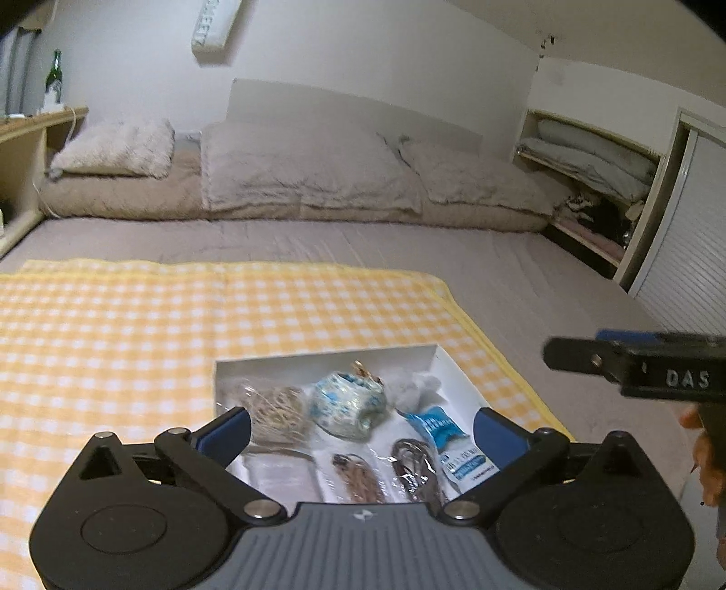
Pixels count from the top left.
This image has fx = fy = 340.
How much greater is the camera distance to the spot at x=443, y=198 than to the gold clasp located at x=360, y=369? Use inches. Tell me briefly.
It's 27.4 inches farther away.
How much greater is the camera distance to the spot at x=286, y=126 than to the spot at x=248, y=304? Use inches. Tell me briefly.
It's 17.8 inches farther away.
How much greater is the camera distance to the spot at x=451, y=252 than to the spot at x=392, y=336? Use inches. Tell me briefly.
It's 15.7 inches farther away.
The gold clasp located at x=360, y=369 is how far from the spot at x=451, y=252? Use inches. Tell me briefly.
Estimated: 26.7 inches.
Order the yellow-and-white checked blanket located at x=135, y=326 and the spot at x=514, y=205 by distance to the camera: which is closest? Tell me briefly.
Going with the yellow-and-white checked blanket located at x=135, y=326.
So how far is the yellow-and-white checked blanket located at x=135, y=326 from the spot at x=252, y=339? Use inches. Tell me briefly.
My estimate is 7.7 inches.
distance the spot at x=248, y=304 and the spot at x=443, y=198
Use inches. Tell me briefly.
Roughly 33.6 inches in a straight line.
